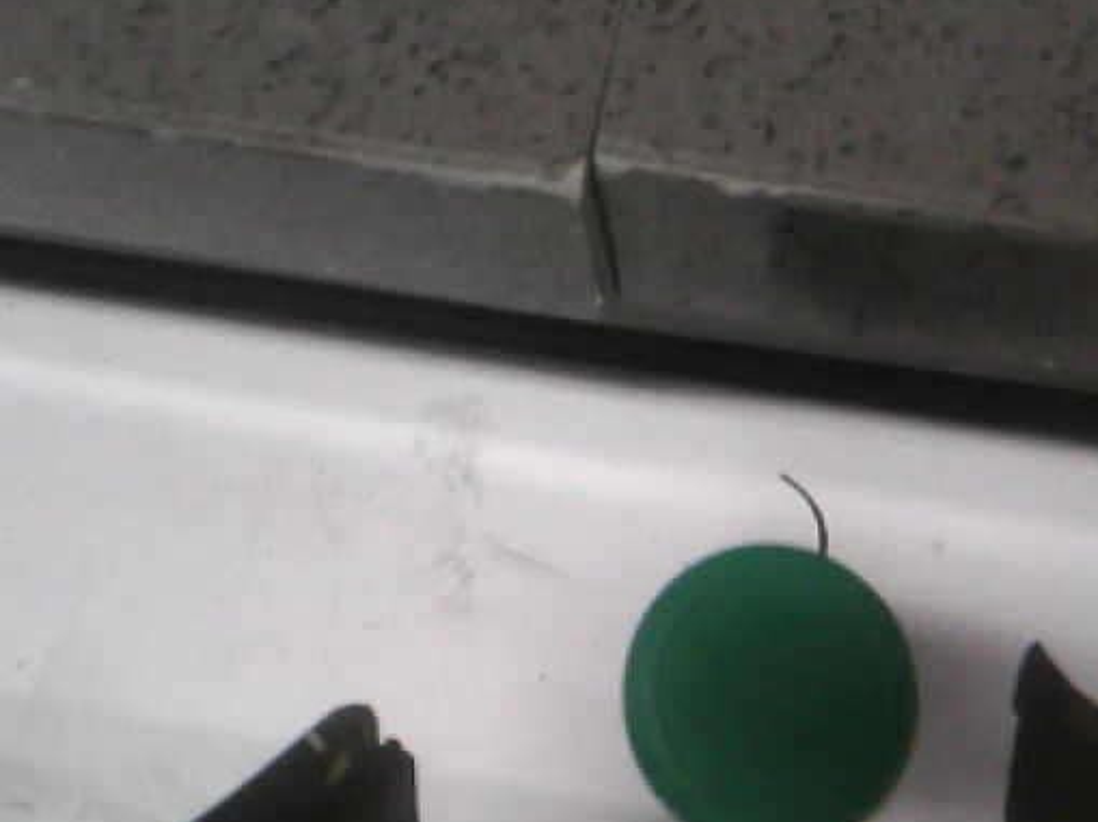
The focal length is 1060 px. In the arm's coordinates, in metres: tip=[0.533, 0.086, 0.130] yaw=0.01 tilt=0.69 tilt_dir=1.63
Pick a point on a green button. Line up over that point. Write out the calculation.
Green button: at (769, 682)
Spot straight below the gripper: (716, 784)
Error right in the picture ≈ 0.007 m
Error up in the picture ≈ 0.013 m
Picture right, in the arm's axes = (cos(yaw), sin(yaw)) = (cos(0.01), sin(0.01)) = (1.000, 0.010)
Picture up, in the arm's axes = (-sin(yaw), cos(yaw)) = (-0.010, 1.000)
Move = error right * picture right + error up * picture up = 0.007 * (1.000, 0.010) + 0.013 * (-0.010, 1.000) = (0.007, 0.013) m
Target = tip + move = (0.533, 0.086) + (0.007, 0.013) = (0.540, 0.099) m
Distance to move = sqrt(0.007^2 + 0.013^2) = 0.015 m
Lined up before moving (within 0.02 m)? 0.015 < 0.02, so yes
